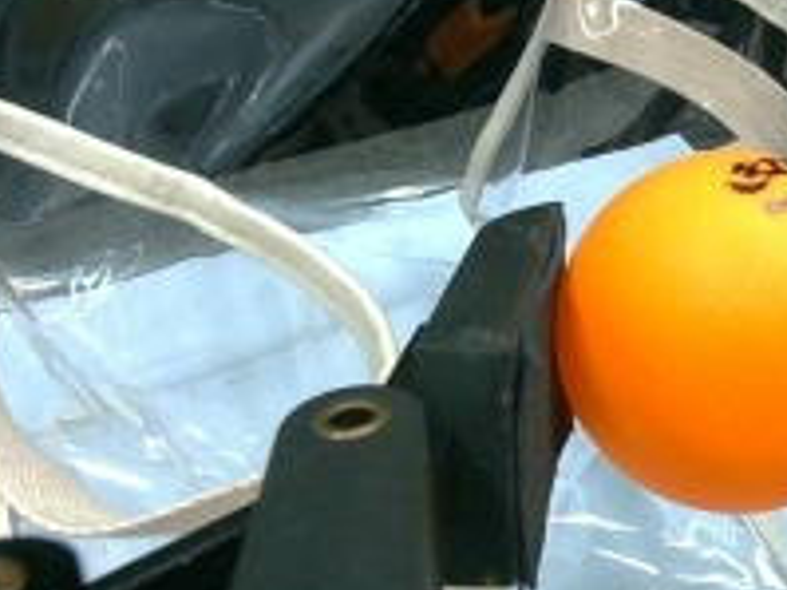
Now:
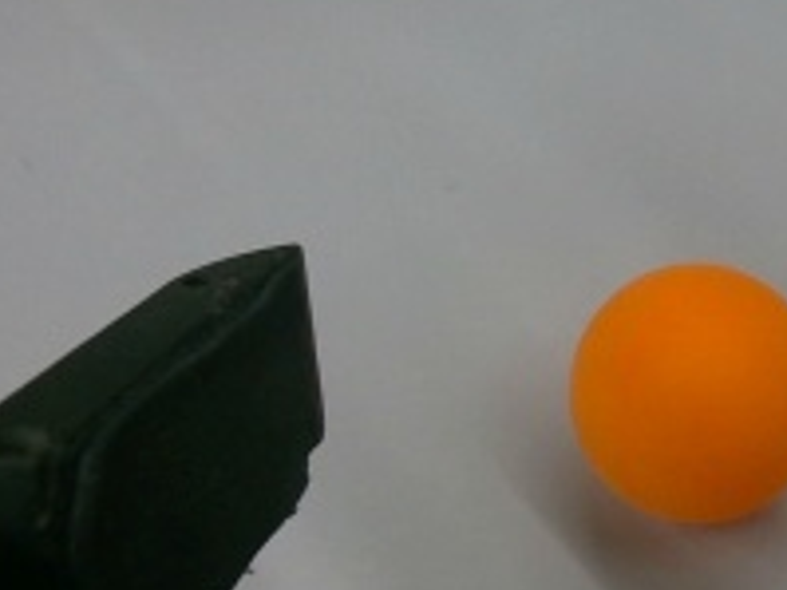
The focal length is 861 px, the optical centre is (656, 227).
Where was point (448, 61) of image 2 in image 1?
out of view
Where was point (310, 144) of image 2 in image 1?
out of view
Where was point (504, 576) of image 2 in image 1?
out of view
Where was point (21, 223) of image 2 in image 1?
out of view
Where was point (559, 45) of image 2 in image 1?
out of view
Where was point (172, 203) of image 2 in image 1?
out of view
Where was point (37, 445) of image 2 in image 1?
on the gripper
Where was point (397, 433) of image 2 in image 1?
out of view
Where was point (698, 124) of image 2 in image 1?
out of view
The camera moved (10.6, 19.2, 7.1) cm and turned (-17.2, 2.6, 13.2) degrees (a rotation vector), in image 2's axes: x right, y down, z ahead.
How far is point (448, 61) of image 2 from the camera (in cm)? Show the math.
In image 1: out of view, so can't triangulate
Depth ~ 19.7 cm
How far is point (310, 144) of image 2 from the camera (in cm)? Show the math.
In image 1: out of view, so can't triangulate
Depth ~ 18.4 cm
